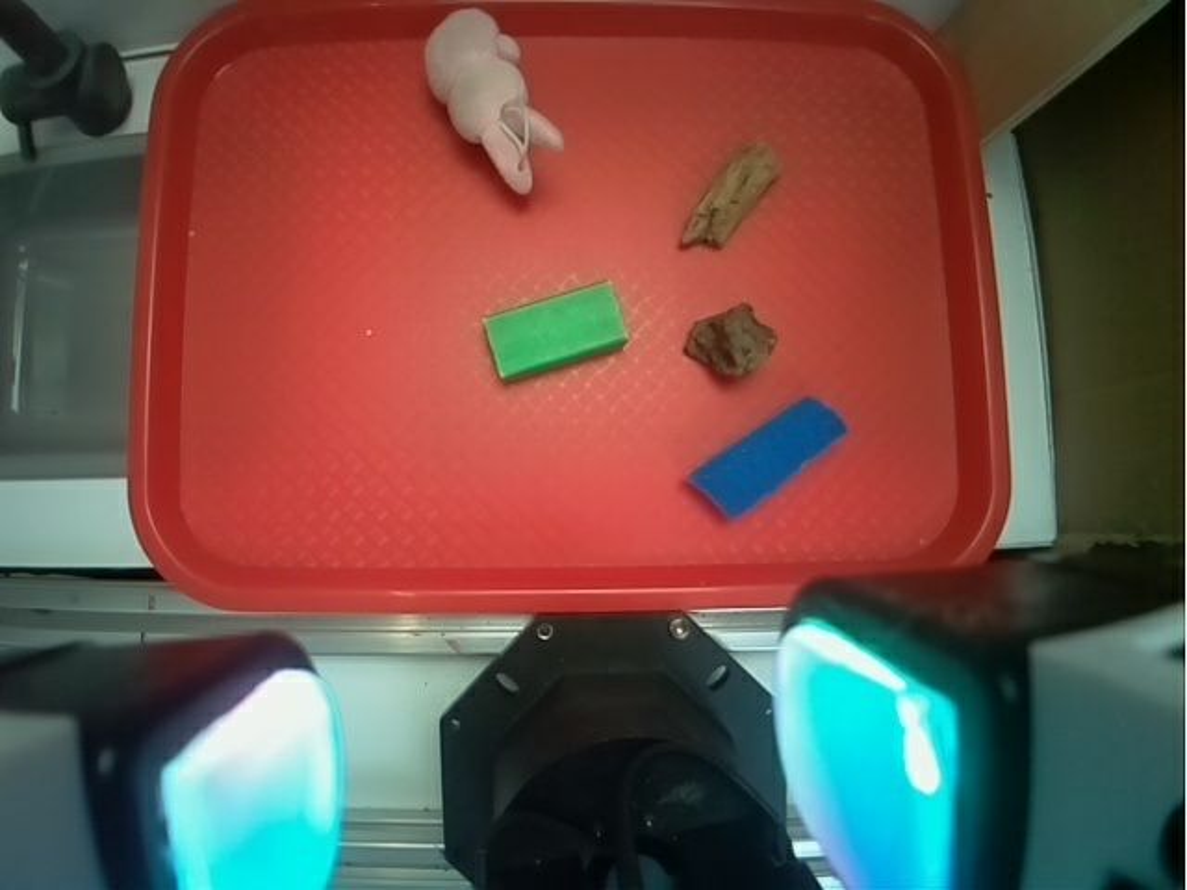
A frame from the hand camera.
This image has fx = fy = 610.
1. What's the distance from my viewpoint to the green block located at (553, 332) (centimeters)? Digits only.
29.1
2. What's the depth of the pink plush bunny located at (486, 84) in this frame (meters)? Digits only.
0.279
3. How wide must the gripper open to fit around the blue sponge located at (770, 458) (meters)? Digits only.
0.029
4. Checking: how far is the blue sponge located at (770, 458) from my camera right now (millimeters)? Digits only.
289
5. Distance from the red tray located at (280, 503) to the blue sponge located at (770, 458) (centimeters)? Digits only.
23.5
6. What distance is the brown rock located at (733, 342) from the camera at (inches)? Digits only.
10.8
